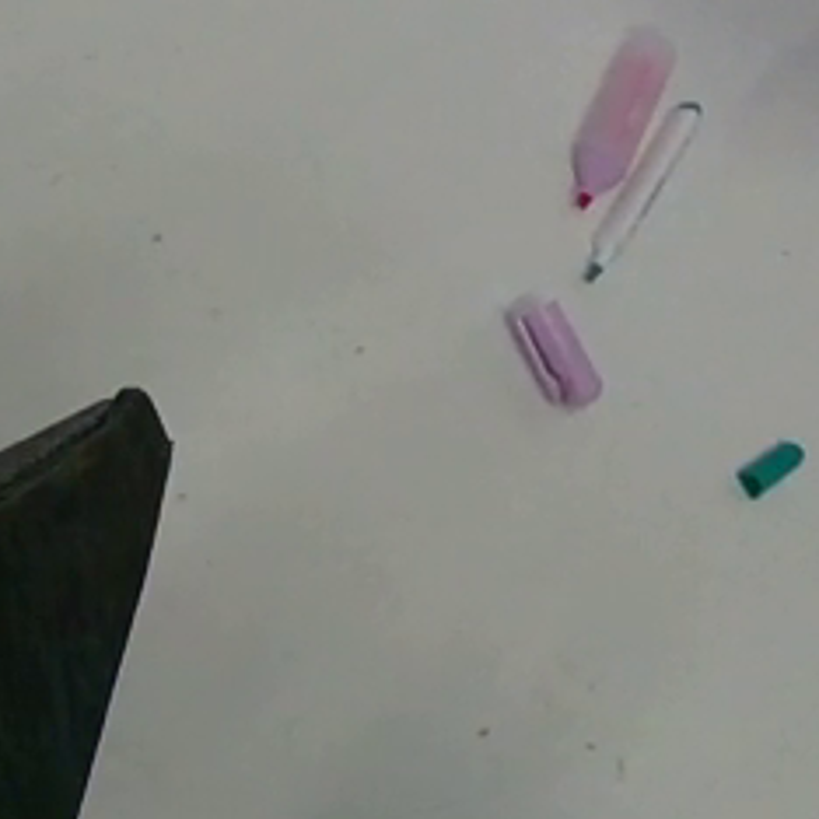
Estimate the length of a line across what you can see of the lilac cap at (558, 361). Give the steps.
Physical size ≈ 4.7 cm
Edges: (526, 297), (579, 403)
Apparent size = √((579 − 526)² + (403 − 297)²) = 119 px
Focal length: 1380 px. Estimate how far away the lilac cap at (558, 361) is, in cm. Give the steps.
Depth = focal length × physical size ÷ apparent size = 1380 × 4.7 ÷ 119 = 54.5 cm
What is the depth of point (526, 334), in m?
0.518
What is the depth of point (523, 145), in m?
0.560
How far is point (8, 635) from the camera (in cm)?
11.2
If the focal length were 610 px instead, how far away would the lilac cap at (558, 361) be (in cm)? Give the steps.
Depth = focal length × physical size ÷ apparent size = 610 × 4.7 ÷ 119 = 24.1 cm
